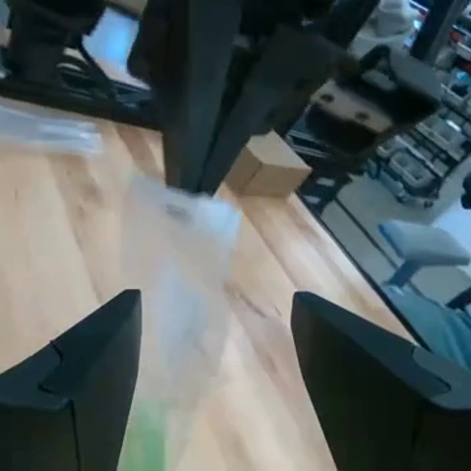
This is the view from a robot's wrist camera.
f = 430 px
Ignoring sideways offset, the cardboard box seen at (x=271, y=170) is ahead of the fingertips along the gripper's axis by 425 mm.
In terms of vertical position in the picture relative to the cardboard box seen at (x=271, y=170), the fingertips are further down.
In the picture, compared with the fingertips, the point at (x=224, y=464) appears lower.
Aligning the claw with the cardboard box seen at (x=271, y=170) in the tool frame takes 98 mm to the right and 43 mm down.
